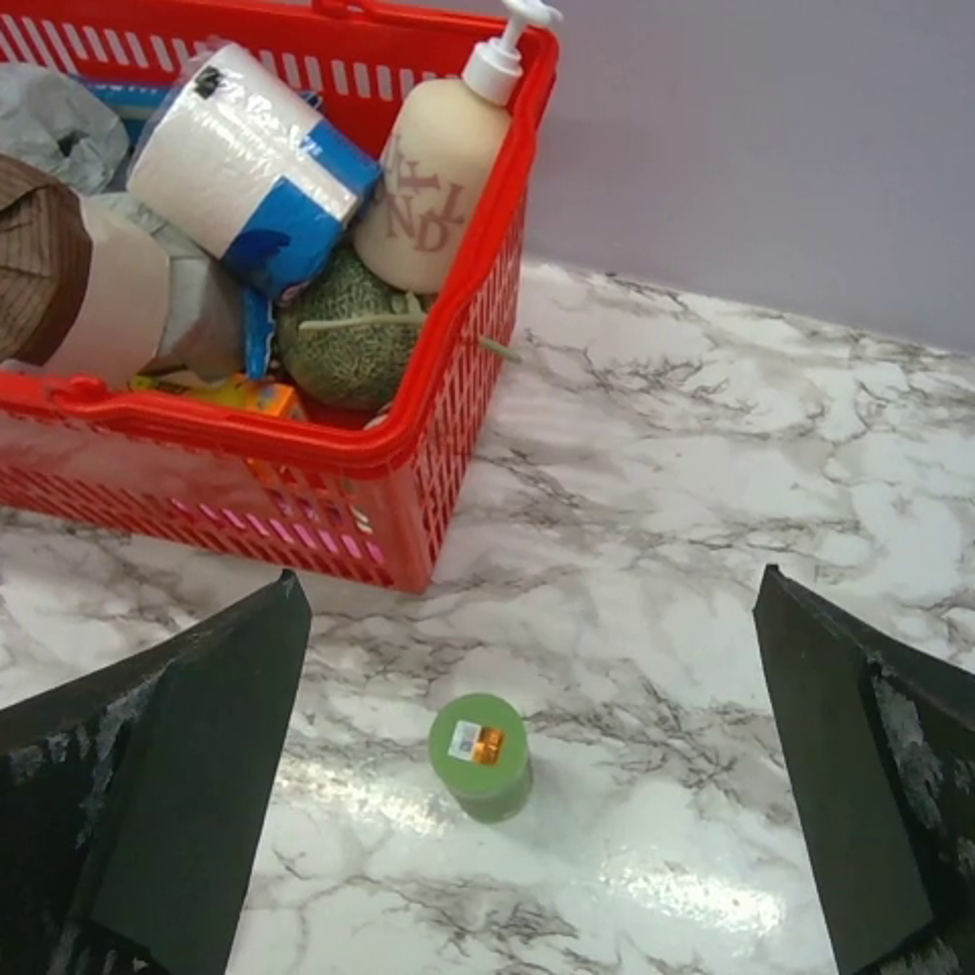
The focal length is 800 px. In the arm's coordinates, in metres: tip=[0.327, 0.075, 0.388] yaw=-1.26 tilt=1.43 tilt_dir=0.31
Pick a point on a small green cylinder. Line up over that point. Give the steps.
Small green cylinder: pixel (478, 732)
Going straight down, the gripper lands at: (552, 863)
Error right in the image ≈ -0.036 m
Error up in the image ≈ 0.048 m
Image right, in the arm's axes = (cos(yaw), sin(yaw)) = (cos(-1.26), sin(-1.26)) = (0.306, -0.952)
Image up, in the arm's axes = (-sin(yaw), cos(yaw)) = (0.952, 0.306)
Move = error right · image right + error up · image up = -0.036 · (0.306, -0.952) + 0.048 · (0.952, 0.306) = (0.035, 0.049) m
Goal = tip + move = (0.327, 0.075) + (0.035, 0.049) = (0.362, 0.124) m
Length of the move = √(0.035² + 0.049²) = 0.060 m
Lined up already (within 0.02 m)? 0.060 ≥ 0.02, so no
